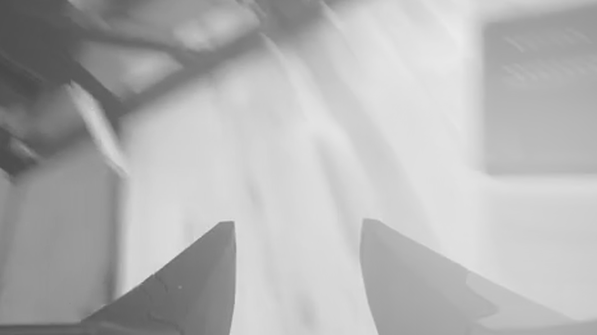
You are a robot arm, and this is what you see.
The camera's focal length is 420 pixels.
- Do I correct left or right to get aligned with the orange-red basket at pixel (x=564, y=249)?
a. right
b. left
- a
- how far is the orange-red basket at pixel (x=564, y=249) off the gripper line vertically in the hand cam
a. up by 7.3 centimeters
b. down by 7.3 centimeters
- b
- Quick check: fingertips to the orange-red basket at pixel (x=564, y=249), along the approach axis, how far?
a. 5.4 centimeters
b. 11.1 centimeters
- b
